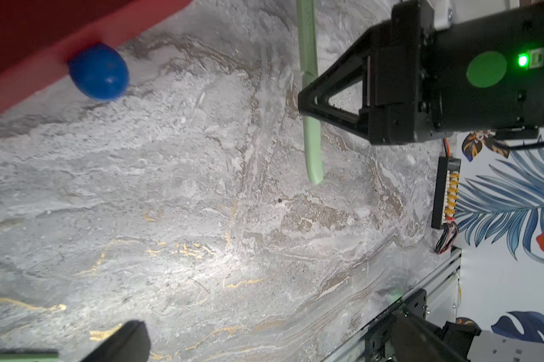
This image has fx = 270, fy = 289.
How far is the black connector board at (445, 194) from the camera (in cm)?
51.0
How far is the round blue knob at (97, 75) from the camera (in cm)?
14.8
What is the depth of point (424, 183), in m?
0.511
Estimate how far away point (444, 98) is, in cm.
16.4
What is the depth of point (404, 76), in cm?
15.7
